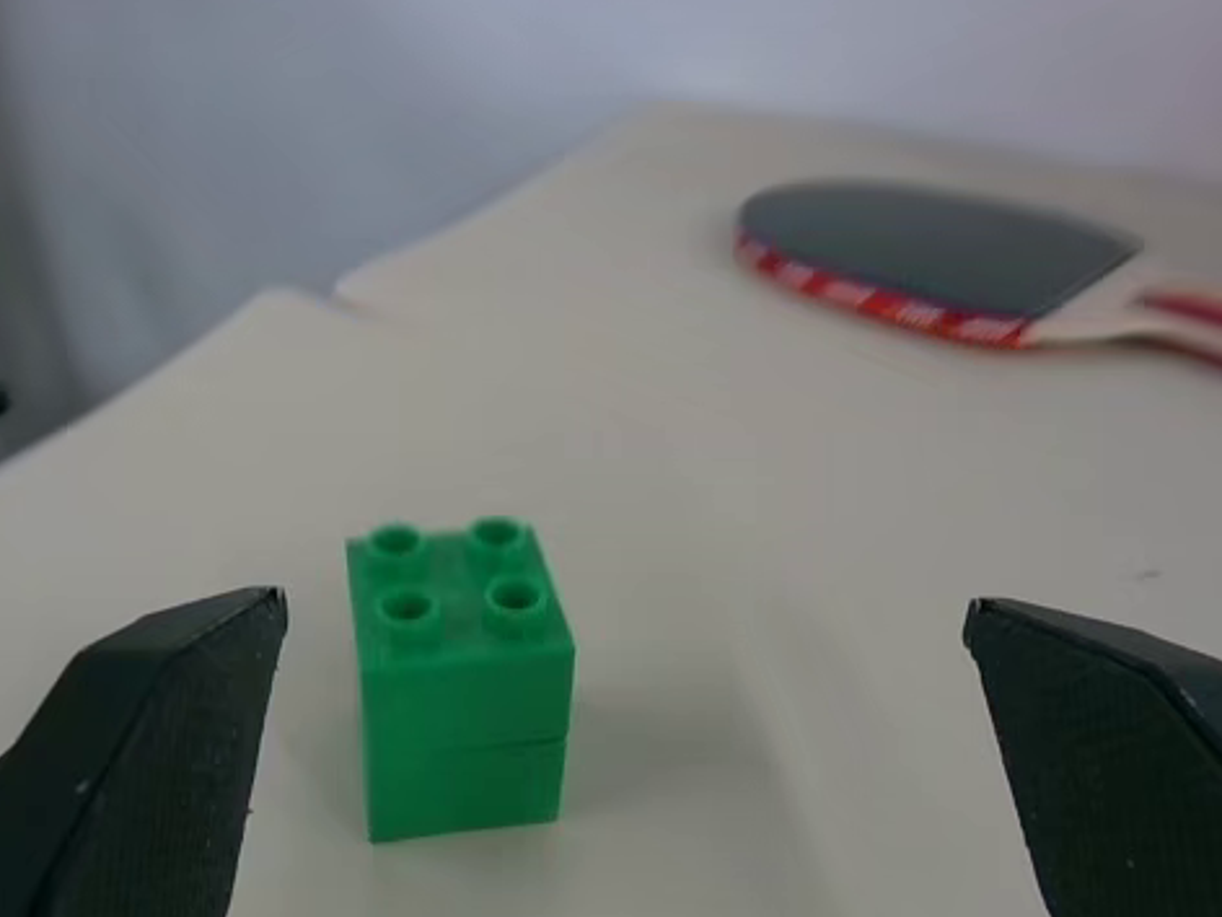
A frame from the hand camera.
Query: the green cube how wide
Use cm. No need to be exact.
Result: 3 cm
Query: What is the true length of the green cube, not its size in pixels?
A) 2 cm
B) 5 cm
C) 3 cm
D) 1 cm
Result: B
